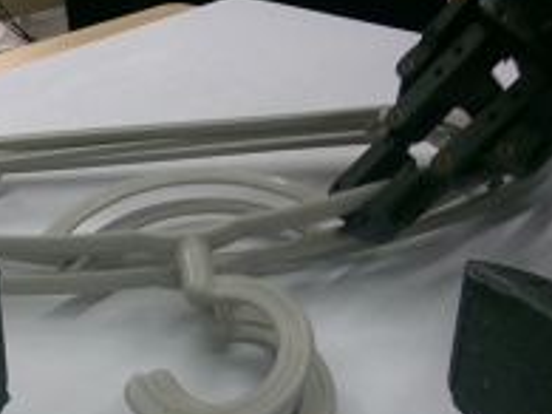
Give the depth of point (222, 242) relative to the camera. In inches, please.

The z-distance from the camera to point (222, 242) is 10.0 inches.

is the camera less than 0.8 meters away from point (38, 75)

Yes.

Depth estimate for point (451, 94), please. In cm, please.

Relative to the camera, point (451, 94) sits at a depth of 27.2 centimeters.

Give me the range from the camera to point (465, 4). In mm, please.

Measured from the camera, point (465, 4) is 268 millimeters away.

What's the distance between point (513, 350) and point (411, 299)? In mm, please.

From point (513, 350) to point (411, 299) it is 191 millimeters.

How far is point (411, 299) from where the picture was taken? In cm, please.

The range from the camera to point (411, 299) is 27.9 centimeters.

